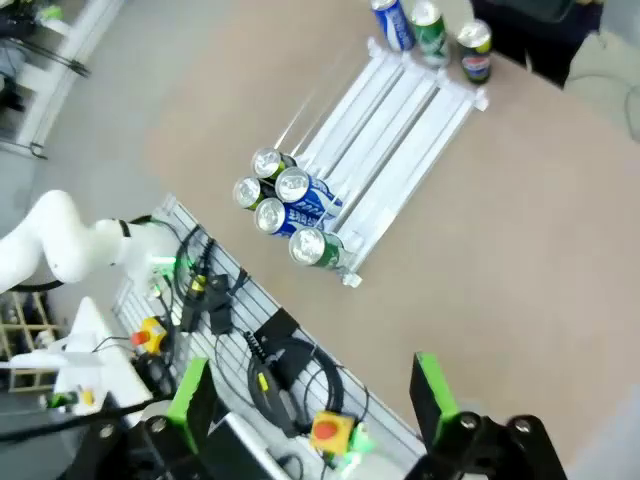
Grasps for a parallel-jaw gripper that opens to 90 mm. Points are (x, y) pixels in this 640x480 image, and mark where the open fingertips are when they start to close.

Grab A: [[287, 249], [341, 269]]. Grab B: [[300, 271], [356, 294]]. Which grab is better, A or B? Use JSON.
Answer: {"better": "A", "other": "slips"}

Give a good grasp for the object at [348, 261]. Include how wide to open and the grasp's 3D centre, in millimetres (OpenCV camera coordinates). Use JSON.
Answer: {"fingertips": [[314, 274], [325, 222]], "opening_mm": 72, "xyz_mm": [-4, -3, 501]}

